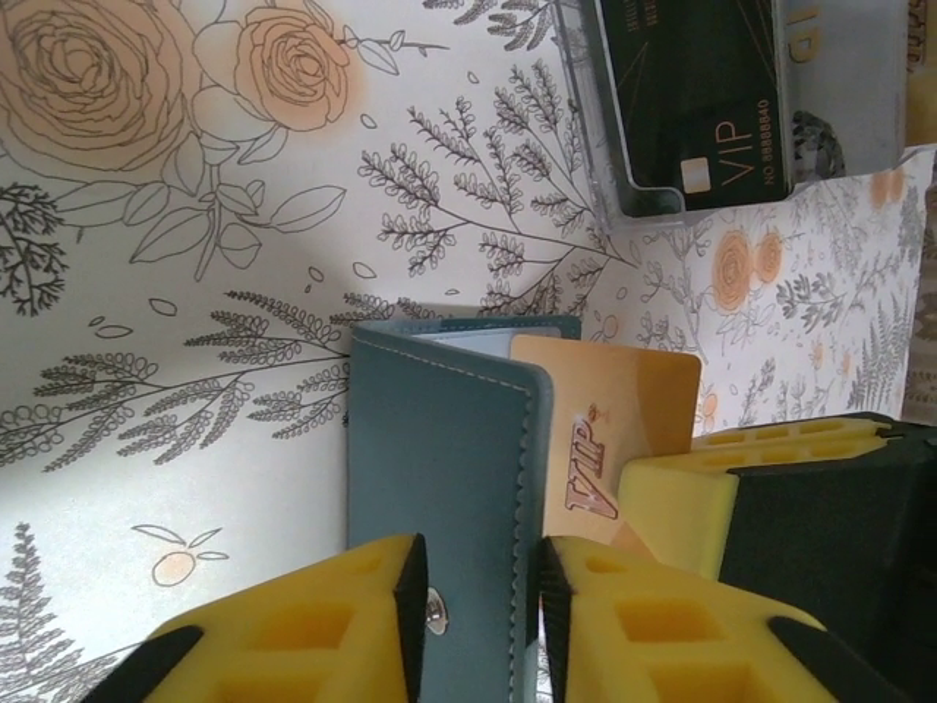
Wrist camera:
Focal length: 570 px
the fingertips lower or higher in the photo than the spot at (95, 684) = higher
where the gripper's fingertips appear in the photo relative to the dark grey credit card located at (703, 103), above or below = below
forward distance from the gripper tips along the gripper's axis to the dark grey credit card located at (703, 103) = 12.1 cm
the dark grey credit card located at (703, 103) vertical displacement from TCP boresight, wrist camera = up 6.5 cm
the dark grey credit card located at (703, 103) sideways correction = right 6.8 cm
